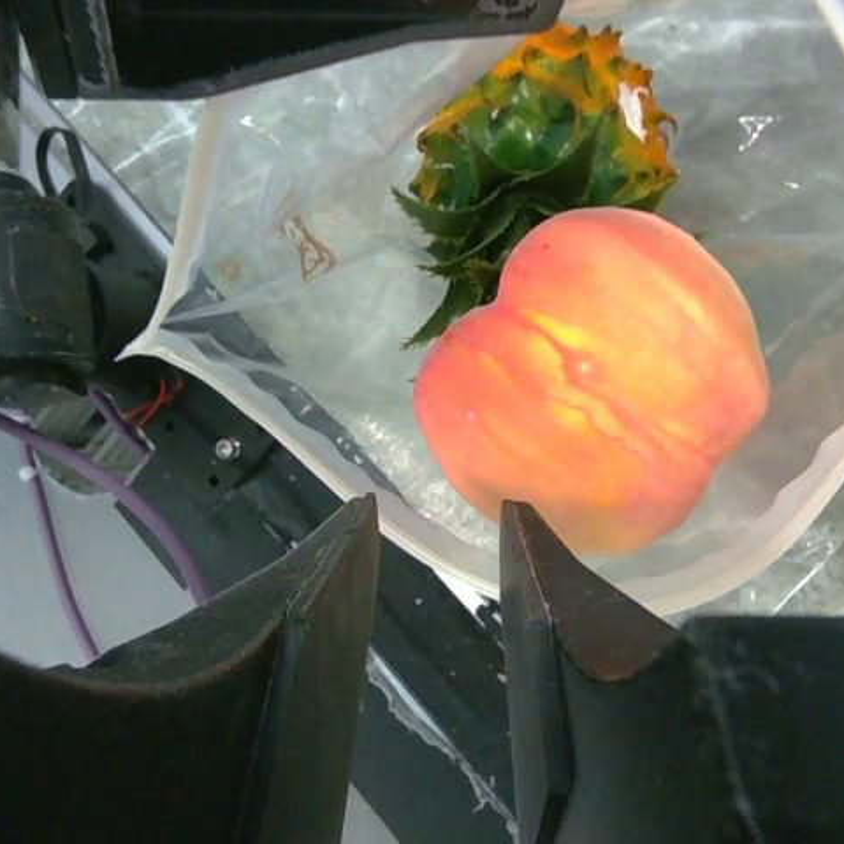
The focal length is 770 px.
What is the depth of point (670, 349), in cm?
15.2
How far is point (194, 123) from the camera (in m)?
0.42
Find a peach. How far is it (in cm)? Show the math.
Pixel: (593, 387)
Endpoints: (489, 517), (707, 254)
Size in pixels = sqrt((707 - 489)**2 + (517 - 254)**2) = 342 px
Physical size ~ 7.3 cm
Depth = focal length * physical size / size in pixels = 770 * 7.3 / 342 = 16.4 cm
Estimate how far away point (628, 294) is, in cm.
15.3
